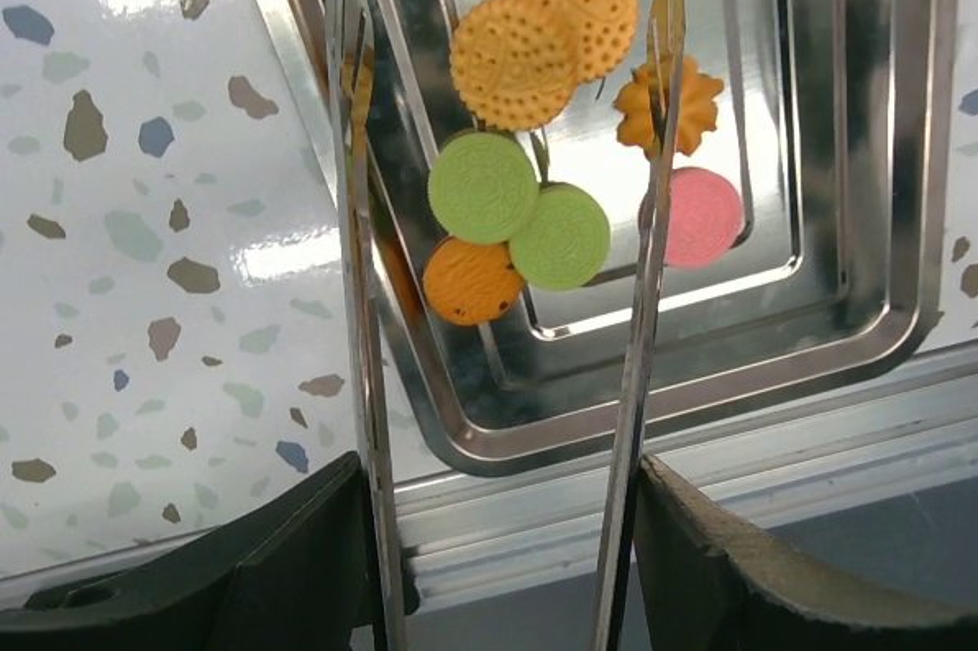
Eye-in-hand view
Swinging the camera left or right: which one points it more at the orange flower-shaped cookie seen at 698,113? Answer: right
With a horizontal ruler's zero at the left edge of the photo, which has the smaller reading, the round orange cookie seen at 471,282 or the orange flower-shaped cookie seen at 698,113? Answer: the round orange cookie
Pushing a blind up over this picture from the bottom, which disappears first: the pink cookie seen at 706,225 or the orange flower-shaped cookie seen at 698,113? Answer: the pink cookie
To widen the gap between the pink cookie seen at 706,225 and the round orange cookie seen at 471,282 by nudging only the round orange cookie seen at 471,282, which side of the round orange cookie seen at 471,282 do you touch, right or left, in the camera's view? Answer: right
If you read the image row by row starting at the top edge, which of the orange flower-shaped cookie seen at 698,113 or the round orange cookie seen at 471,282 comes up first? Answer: the orange flower-shaped cookie
